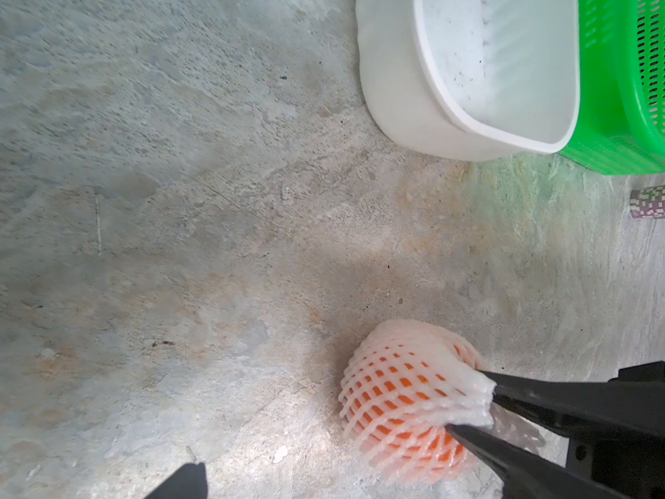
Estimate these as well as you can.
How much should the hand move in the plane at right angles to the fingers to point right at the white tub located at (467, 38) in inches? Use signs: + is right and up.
3.4, 5.2
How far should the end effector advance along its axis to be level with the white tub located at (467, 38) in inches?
9.9
